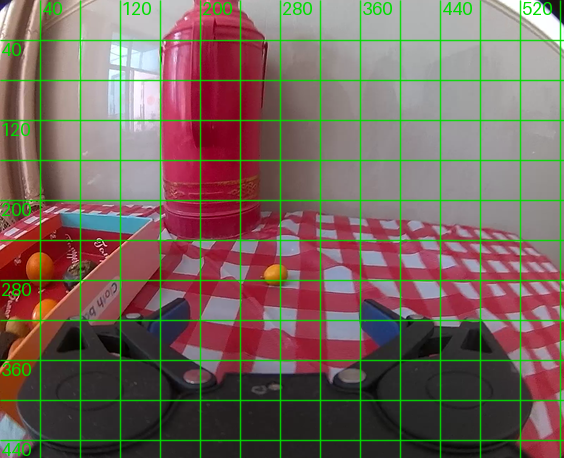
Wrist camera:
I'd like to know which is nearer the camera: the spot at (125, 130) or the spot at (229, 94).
the spot at (229, 94)
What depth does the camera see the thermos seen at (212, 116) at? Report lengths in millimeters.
271 mm
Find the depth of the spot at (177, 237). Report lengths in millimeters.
339 mm
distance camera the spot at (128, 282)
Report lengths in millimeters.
210 mm
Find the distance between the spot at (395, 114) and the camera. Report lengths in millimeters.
381 mm
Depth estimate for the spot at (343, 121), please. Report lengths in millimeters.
399 mm
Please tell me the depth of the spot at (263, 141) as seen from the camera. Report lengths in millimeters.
428 mm
